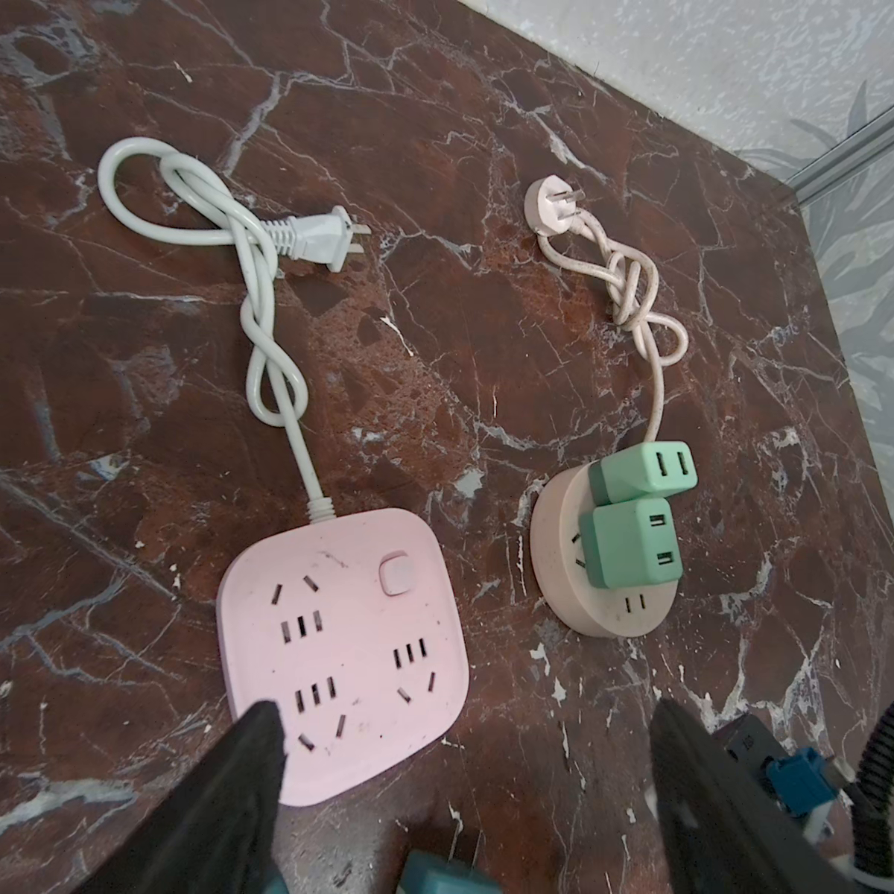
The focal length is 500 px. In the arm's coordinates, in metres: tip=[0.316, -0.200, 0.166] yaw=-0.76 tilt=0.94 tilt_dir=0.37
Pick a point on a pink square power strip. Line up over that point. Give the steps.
Pink square power strip: at (337, 612)
Spot straight below the gripper: (301, 689)
Gap right in the picture ≈ 0.011 m
Gap up in the picture ≈ 0.027 m
Picture right, in the arm's axes = (cos(yaw), sin(yaw)) = (cos(-0.76), sin(-0.76)) = (0.725, -0.689)
Picture up, in the arm's axes = (-sin(yaw), cos(yaw)) = (0.689, 0.725)
Move = gap right · picture right + gap up · picture up = 0.011 · (0.725, -0.689) + 0.027 · (0.689, 0.725) = (0.027, 0.012) m
Target = tip + move = (0.316, -0.200) + (0.027, 0.012) = (0.343, -0.188) m
Distance to move = √(0.027² + 0.012²) = 0.030 m
Lined up already (within 0.02 m)? 0.030 ≥ 0.02, so no
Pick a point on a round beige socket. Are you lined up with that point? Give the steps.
Round beige socket: at (600, 612)
Spot straight below the gripper: (301, 689)
Gap right in the picture ≈ 0.162 m
Gap up in the picture ≈ 0.030 m
Picture right, in the arm's axes = (cos(yaw), sin(yaw)) = (cos(-0.76), sin(-0.76)) = (0.725, -0.689)
Picture up, in the arm's axes = (-sin(yaw), cos(yaw)) = (0.689, 0.725)
Move = gap right · picture right + gap up · picture up = 0.162 · (0.725, -0.689) + 0.030 · (0.689, 0.725) = (0.138, -0.090) m
Target = tip + move = (0.316, -0.200) + (0.138, -0.090) = (0.454, -0.290) m
Distance to move = √(0.138² + (-0.090)²) = 0.165 m
Lined up (within 0.02 m)? 0.165 ≥ 0.02, so no
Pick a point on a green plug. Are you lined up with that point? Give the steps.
Green plug: at (625, 532)
Spot straight below the gripper: (301, 689)
Gap right in the picture ≈ 0.150 m
Gap up in the picture ≈ 0.066 m
Picture right, in the arm's axes = (cos(yaw), sin(yaw)) = (cos(-0.76), sin(-0.76)) = (0.725, -0.689)
Picture up, in the arm's axes = (-sin(yaw), cos(yaw)) = (0.689, 0.725)
Move = gap right · picture right + gap up · picture up = 0.150 · (0.725, -0.689) + 0.066 · (0.689, 0.725) = (0.154, -0.055) m
Target = tip + move = (0.316, -0.200) + (0.154, -0.055) = (0.470, -0.255) m
Distance to move = √(0.154² + (-0.055)²) = 0.164 m
Lined up (within 0.02 m)? 0.164 ≥ 0.02, so no
